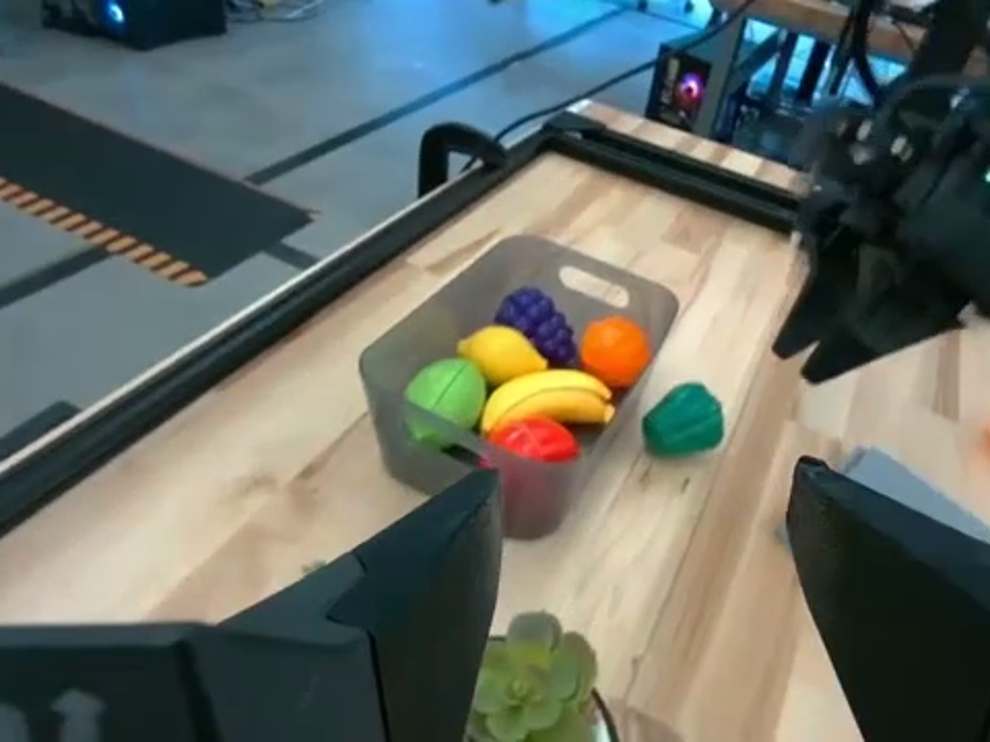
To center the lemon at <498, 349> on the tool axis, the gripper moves 6.8 cm left and 8.3 cm down.
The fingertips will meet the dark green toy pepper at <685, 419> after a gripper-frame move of 5.8 cm right, 12.2 cm down and 31.1 cm forward.
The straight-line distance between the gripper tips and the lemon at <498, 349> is 35.8 cm.
